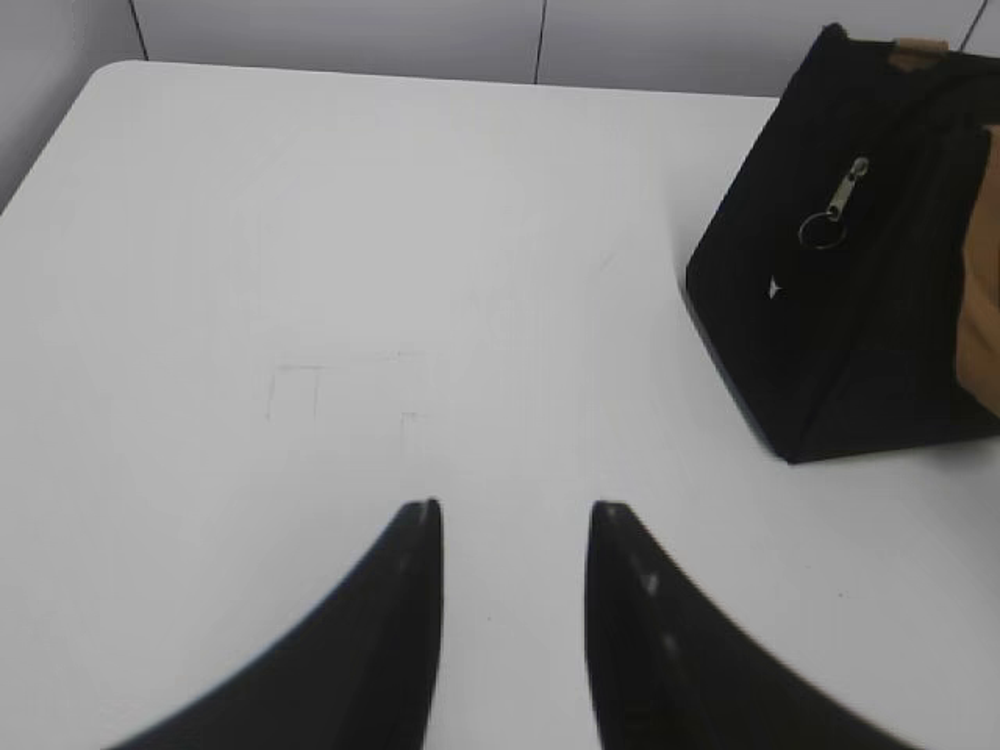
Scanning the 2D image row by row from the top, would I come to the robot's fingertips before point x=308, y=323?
No.
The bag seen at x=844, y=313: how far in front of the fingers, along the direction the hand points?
25 centimeters more.
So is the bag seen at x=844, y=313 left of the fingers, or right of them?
Easy: right.
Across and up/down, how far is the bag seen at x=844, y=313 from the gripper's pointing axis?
It's 16 centimeters to the right and 4 centimeters down.
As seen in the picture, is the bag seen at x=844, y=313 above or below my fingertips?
In the picture, the bag seen at x=844, y=313 is above the fingertips.
